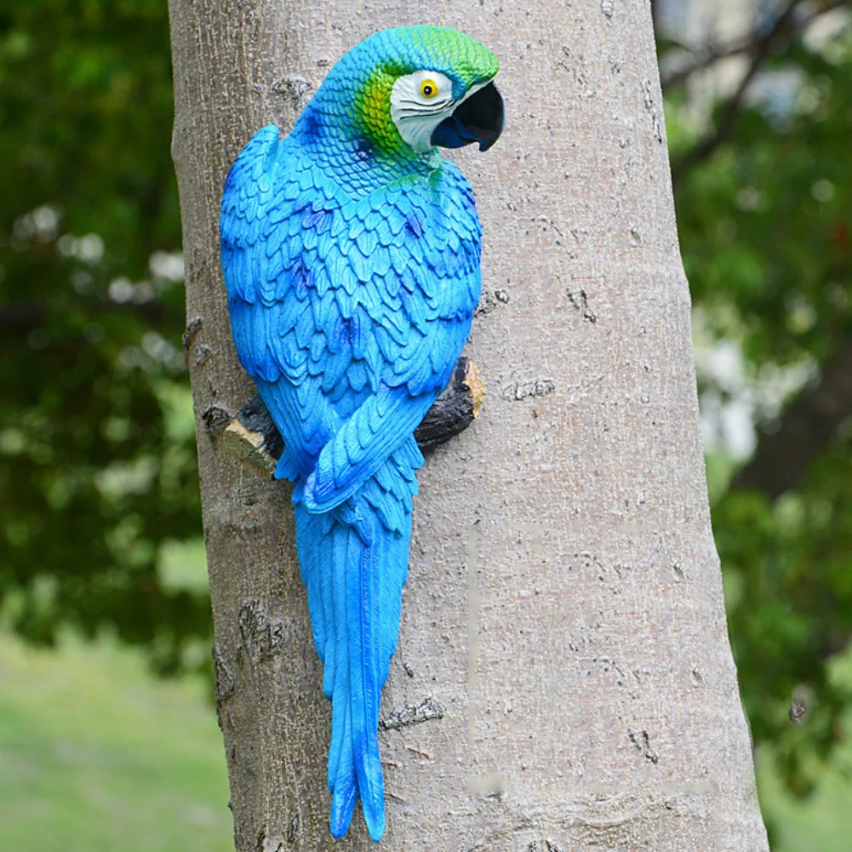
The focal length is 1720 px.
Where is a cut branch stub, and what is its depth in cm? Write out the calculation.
Location: (429, 436)
Endpoints: (224, 443), (483, 399)
Apparent size = √((483 - 224)² + (443 - 399)²) = 263 px
True size ≈ 10.3 cm
Depth = focal length × true size / apparent size = 1720 × 10.3 / 263 = 67.4 cm
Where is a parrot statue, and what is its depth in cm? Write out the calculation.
Location: (357, 335)
Endpoints: (333, 831), (380, 31)
Apparent size = √((380 - 333)² + (831 - 31)²) = 801 px
True size ≈ 30.8 cm
Depth = focal length × true size / apparent size = 1720 × 30.8 / 801 = 66.1 cm
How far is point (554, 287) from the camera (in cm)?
68.8
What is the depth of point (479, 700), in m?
0.660
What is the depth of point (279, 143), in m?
0.687
